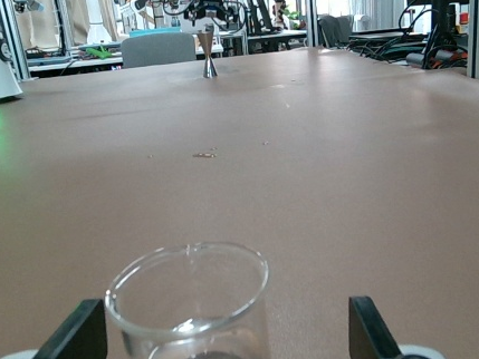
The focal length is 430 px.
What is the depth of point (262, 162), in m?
0.429
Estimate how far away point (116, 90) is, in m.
1.080
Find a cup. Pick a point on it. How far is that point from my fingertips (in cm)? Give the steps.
Where the fingertips would meet: pixel (228, 303), depth ≈ 16.4 cm
Cup: pixel (185, 306), depth ≈ 21.9 cm
Forward = object depth - fingertip depth = 21.9 - 16.4 = 5.5 cm
Right of the fingertips ≈ -2.5 cm
Down from the fingertips ≈ 2.1 cm
Total distance = sqrt(forward^2 + right^2 + down^2) = sqrt(5.5^2 + (-2.5)^2 + 2.1^2) = 6.4 cm
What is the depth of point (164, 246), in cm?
28.0
